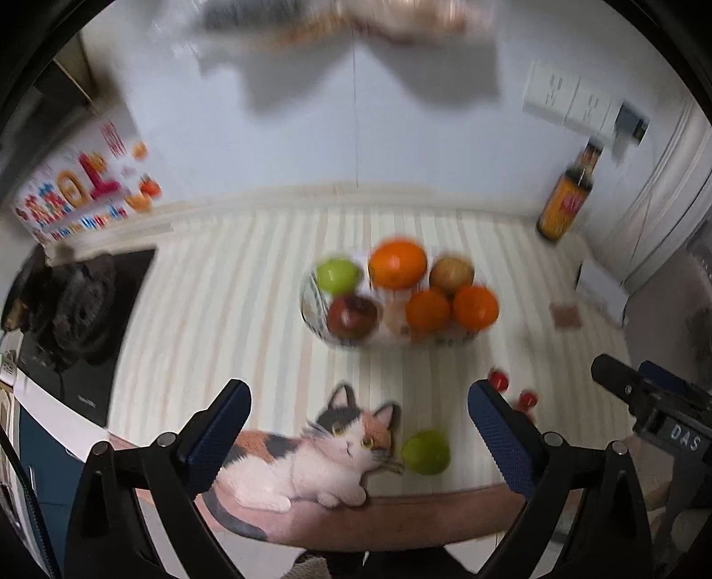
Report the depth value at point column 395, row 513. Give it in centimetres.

26.3 cm.

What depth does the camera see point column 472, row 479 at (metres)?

0.279 m.

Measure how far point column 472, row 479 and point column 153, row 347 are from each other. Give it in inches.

21.1 in.

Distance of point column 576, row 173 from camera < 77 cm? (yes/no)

Yes.

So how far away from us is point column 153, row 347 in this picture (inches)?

14.6 in.

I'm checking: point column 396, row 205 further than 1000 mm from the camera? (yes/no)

No.

